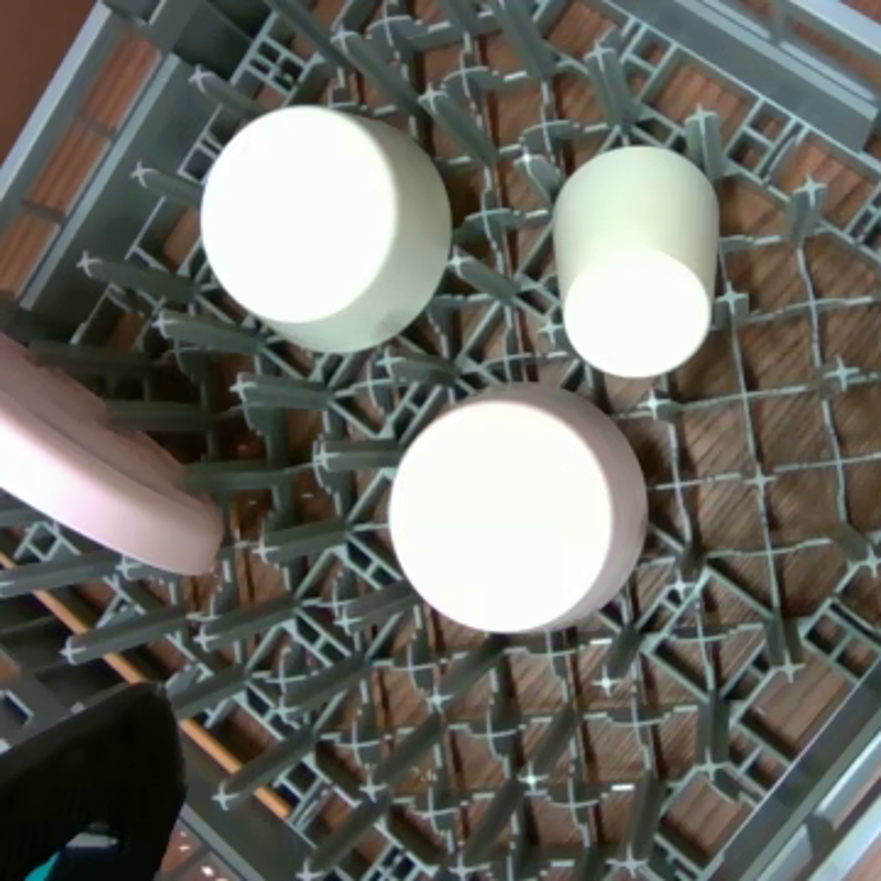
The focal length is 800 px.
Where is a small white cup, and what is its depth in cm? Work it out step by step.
Pixel: (326, 228)
Endpoints: (293, 341), (354, 117)
Span in the image = √((354 - 293)² + (341 - 117)²) = 232 px
True span ≈ 10.7 cm
Distance = focal length · true span / span in the image = 800 · 10.7 / 232 = 36.9 cm
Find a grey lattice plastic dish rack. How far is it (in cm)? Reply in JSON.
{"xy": [811, 637], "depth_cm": 38.7}
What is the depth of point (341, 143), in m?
0.352
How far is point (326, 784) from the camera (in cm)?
43.5
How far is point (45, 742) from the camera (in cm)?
7.5
